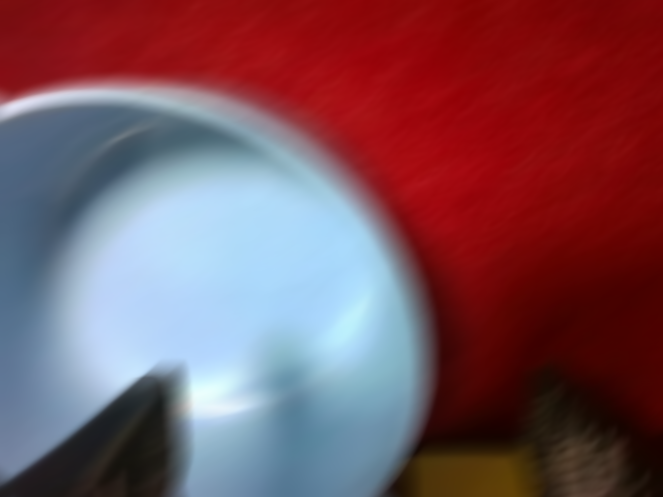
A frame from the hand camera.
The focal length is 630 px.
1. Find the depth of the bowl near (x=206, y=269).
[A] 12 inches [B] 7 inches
[B]
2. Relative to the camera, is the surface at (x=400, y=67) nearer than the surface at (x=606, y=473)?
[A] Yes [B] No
[B]
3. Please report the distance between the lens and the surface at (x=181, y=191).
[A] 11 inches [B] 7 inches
[B]
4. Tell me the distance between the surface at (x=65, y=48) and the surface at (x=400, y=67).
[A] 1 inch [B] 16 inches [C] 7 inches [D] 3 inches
[D]
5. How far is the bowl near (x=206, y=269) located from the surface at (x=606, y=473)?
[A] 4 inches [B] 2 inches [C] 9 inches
[A]
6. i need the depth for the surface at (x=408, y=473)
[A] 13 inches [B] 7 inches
[B]
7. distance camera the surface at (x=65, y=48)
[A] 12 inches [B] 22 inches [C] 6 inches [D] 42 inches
[C]
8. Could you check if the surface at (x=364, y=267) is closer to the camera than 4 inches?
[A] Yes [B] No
[B]
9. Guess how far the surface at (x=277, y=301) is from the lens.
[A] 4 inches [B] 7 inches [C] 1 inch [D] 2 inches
[B]
